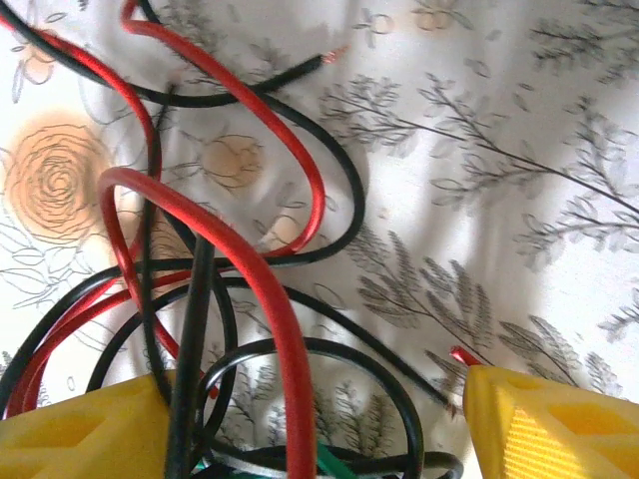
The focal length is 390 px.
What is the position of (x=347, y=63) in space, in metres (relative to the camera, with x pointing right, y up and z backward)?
(0.007, 0.050, -0.111)

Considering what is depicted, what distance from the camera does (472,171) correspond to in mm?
107

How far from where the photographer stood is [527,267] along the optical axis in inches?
4.14

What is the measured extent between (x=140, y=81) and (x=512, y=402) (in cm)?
13.0

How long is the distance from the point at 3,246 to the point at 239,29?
0.338ft

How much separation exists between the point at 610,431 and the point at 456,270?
0.161 ft

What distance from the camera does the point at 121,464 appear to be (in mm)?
64

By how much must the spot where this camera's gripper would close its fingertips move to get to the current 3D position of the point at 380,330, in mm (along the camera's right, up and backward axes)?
(15, 10, -17)

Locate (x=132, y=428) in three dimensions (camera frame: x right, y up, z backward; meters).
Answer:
(-0.033, -0.033, -0.068)

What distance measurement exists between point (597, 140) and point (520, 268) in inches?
1.56

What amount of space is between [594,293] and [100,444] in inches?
4.61

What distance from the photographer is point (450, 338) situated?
0.108m

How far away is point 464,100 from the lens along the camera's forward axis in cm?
10.7

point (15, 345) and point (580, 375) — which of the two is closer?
point (580, 375)

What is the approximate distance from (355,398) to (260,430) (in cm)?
3.0

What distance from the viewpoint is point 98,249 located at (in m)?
0.121

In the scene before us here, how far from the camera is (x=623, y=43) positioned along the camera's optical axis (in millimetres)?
102

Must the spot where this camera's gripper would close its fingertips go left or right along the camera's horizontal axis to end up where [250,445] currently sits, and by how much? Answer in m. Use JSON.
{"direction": "left", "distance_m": 0.023}

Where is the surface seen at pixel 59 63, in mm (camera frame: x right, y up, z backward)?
(-84, 56, -122)

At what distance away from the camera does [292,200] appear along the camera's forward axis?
0.372 feet

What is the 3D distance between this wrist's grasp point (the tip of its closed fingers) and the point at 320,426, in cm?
2.7

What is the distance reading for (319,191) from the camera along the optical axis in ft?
0.360

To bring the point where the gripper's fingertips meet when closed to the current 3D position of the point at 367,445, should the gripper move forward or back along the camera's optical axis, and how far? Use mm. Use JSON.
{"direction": "forward", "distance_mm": 18}
